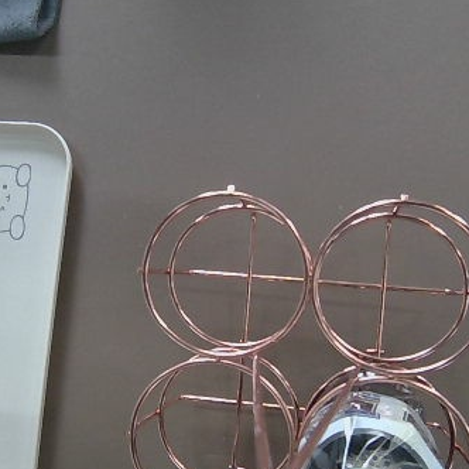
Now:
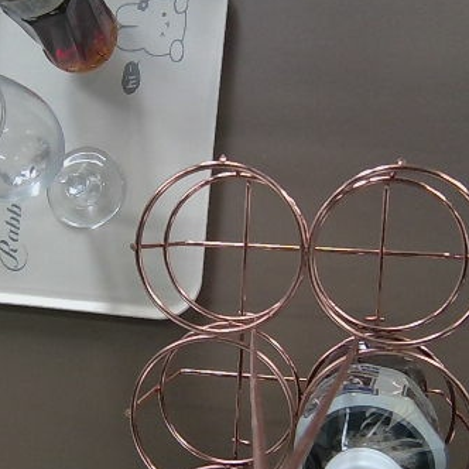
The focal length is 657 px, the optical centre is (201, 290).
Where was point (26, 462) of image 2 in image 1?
out of view
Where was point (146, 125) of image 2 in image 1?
out of view
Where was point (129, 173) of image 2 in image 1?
out of view
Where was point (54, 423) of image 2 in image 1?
out of view
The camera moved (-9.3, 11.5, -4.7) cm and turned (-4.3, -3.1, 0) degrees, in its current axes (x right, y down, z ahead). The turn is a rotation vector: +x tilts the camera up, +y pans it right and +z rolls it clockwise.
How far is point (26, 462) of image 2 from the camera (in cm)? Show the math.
Same point in image 1: out of view, so can't triangulate
Depth ≈ 55.9 cm
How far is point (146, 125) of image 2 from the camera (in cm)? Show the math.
Same point in image 1: out of view, so can't triangulate
Depth ≈ 55.2 cm
